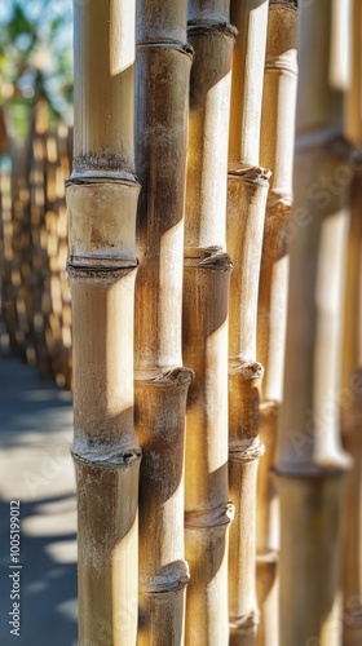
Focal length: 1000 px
What's the distance from my viewpoint to the knot on bamboo stalk at column 105, row 455 in cm?
Answer:
88.6
At what distance from the camera does the bamboo node at column 100, row 268 appear in cm?
Answer:
86.3
How much distance separates the camera from the spot at pixel column 92, row 251 in cm?
Answer:
86.7
How far does the spot at pixel column 331, row 255 lie from the point of view of this shot in cm?
Answer:
71.2
How far off is the spot at pixel column 238, row 137 from the bamboo node at column 100, row 268 in cm?
Answer:
21.0
